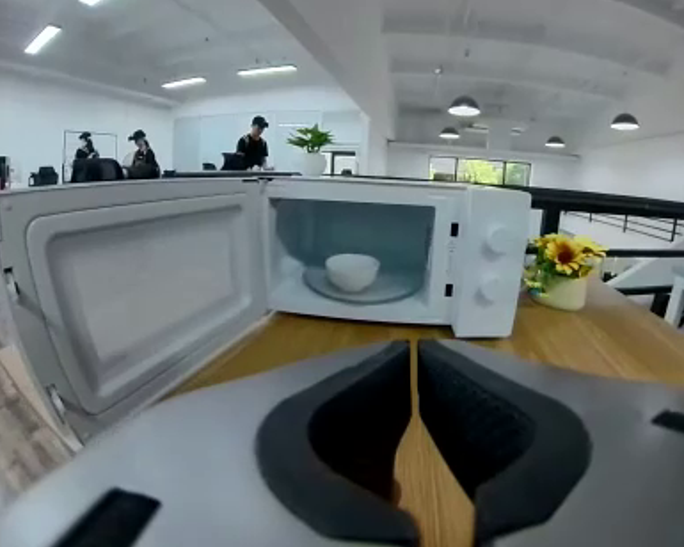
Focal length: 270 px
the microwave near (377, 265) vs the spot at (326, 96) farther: the spot at (326, 96)
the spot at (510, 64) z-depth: 3.36 m
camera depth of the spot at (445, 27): 2.93 m
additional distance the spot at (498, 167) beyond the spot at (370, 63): 2.09 m
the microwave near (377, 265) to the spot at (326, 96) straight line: 5.19 m
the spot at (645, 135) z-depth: 2.66 m
